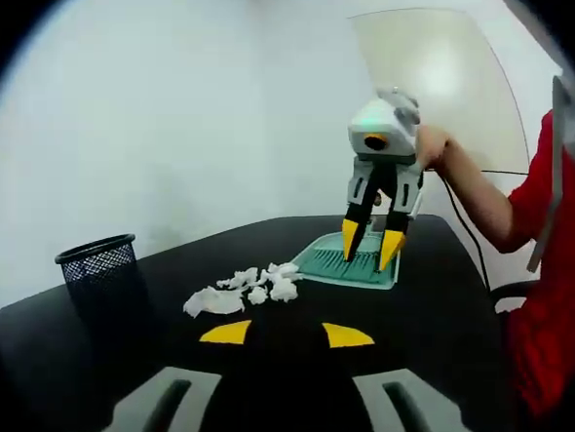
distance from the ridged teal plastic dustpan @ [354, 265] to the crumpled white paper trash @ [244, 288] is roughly 0.143 metres
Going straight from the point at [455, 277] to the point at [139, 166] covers 0.715 metres.
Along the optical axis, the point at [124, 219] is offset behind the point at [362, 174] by 0.185 metres.
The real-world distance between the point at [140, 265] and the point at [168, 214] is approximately 0.206 metres.
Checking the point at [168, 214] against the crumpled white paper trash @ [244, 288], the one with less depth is the crumpled white paper trash @ [244, 288].
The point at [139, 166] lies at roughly 0.467 metres from the camera.
